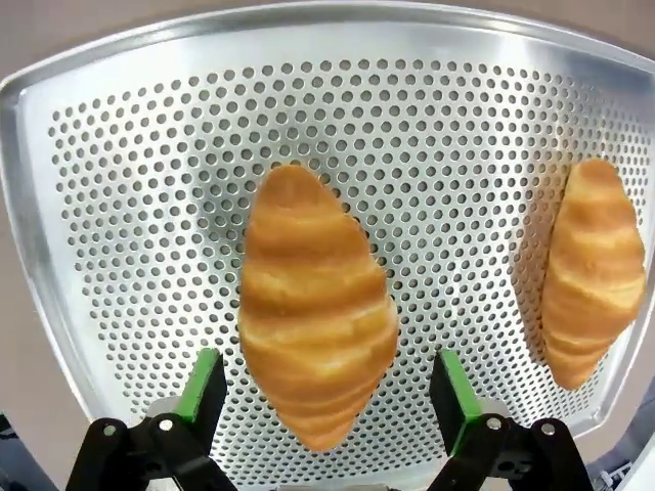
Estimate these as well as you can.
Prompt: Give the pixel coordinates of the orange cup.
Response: The camera can't see the orange cup from here.

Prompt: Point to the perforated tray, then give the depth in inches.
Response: (x=461, y=134), 6.2 inches

